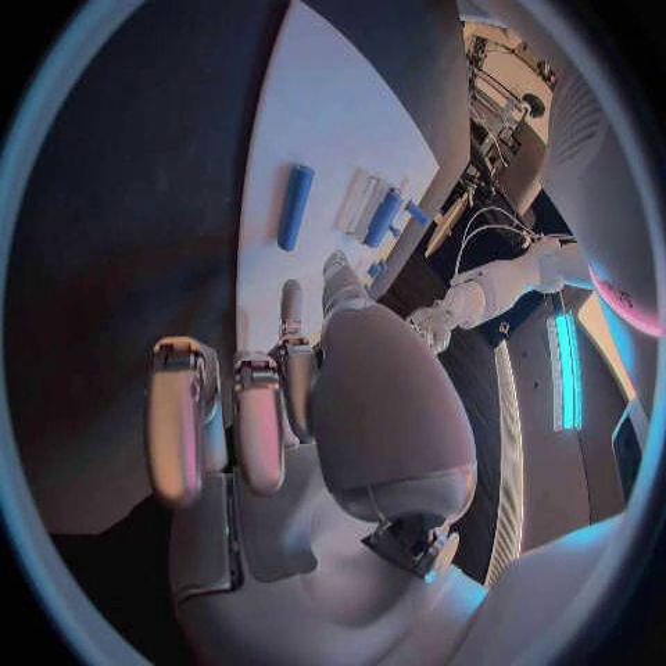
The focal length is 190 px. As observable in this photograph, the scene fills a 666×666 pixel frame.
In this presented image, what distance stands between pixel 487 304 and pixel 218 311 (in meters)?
0.525

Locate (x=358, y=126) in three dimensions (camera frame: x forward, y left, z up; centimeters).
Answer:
(11.0, -2.4, 12.8)

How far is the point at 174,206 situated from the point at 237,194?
3.7 cm

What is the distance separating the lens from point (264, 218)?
0.113 meters

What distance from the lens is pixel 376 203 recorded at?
178mm

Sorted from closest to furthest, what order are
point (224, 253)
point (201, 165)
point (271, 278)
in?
point (201, 165), point (224, 253), point (271, 278)

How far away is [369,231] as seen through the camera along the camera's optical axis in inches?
7.94

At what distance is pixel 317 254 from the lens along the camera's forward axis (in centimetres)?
19.1

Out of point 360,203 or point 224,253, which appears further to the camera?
point 360,203

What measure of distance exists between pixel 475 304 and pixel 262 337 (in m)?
0.455

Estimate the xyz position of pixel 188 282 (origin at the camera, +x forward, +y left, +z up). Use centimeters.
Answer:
(9.7, 8.9, 2.5)

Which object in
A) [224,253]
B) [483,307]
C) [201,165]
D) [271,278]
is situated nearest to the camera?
[201,165]

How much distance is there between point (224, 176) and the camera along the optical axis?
7.7 centimetres

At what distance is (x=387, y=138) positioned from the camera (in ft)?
0.455

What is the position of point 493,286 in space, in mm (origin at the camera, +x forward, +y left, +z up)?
(342, -399, 89)

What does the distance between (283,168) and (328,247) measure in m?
0.105

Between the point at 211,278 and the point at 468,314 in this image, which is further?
the point at 468,314

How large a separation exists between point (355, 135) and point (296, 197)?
0.072 meters

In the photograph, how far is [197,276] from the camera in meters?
0.101

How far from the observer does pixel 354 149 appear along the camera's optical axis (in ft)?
0.408

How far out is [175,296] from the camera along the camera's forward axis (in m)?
0.094

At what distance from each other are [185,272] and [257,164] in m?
0.066

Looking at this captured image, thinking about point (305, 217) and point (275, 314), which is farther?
point (275, 314)
